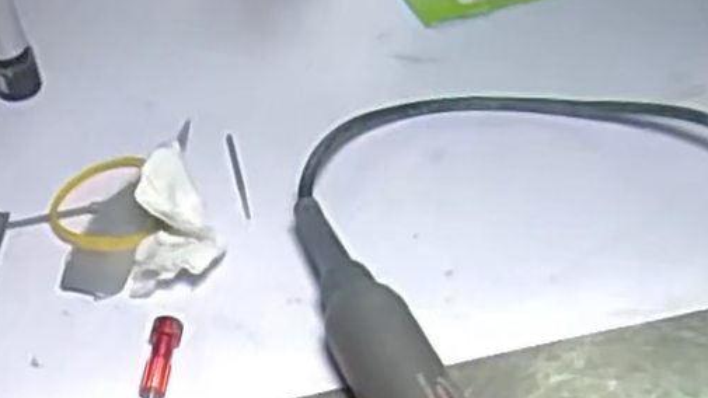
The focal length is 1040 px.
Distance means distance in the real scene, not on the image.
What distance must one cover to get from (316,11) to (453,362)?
19.3 centimetres

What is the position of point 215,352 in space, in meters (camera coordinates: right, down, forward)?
(-0.045, 0.049, 0.331)

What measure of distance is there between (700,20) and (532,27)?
7.0 centimetres

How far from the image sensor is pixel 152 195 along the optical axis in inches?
13.79

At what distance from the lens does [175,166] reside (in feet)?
1.177

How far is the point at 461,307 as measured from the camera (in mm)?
340

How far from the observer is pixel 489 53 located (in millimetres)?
433

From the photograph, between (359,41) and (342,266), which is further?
(359,41)

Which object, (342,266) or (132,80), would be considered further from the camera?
(132,80)

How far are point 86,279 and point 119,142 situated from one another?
0.073 meters

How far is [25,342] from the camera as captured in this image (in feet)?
1.096

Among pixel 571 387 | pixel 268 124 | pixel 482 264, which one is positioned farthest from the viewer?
pixel 268 124

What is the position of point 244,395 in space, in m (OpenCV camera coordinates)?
(-0.034, 0.061, 0.319)

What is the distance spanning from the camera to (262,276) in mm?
352

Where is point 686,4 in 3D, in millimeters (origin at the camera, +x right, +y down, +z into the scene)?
(142, -83, 445)

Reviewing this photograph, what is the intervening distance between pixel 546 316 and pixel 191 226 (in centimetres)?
12.3

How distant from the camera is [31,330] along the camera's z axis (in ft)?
1.108

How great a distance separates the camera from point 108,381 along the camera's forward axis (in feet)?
1.060

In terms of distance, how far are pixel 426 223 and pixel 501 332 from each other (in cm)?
5.4

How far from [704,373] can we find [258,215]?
15.9 centimetres

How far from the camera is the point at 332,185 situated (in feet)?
1.226

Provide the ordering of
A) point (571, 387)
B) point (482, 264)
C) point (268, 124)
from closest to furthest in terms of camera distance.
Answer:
1. point (571, 387)
2. point (482, 264)
3. point (268, 124)

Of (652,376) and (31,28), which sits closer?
(652,376)
